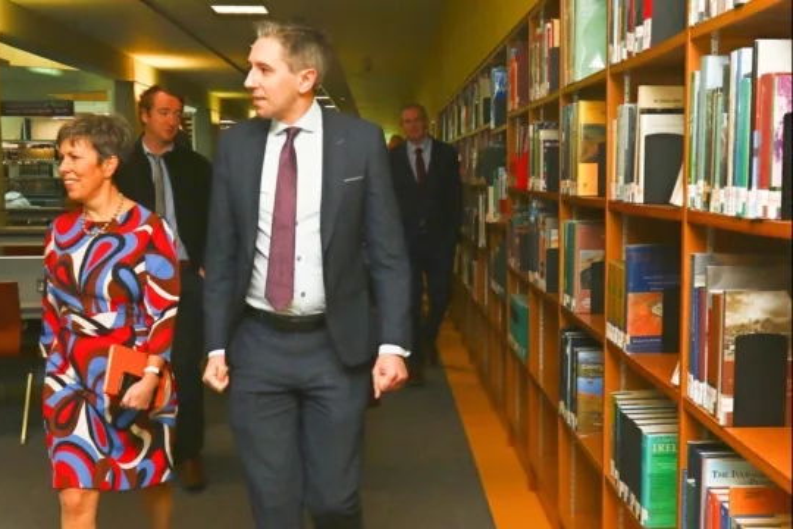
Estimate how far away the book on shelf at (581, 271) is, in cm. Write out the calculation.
Edge pixels: (583, 219), (583, 313)
Real span ~ 31.0 cm
Span in pixels = 313 - 219 = 94 px
Focal length ~ 1000 px
Distance = focal length * real span / span in pixels = 1000 * 31.0 / 94 = 329.8 cm
